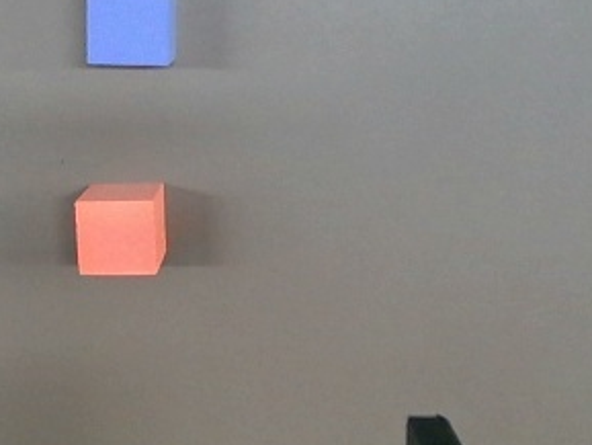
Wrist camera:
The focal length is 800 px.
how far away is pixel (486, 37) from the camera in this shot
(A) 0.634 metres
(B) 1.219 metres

(A) 0.634 metres

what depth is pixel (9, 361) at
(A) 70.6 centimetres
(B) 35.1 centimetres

(A) 70.6 centimetres

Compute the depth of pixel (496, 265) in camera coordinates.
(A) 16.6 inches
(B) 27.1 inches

(B) 27.1 inches

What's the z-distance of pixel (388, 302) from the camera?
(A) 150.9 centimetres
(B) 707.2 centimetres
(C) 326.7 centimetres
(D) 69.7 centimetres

(D) 69.7 centimetres

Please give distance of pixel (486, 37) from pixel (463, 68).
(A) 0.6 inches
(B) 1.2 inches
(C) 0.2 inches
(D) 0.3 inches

(B) 1.2 inches

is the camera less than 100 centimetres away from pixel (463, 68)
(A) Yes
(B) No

(A) Yes

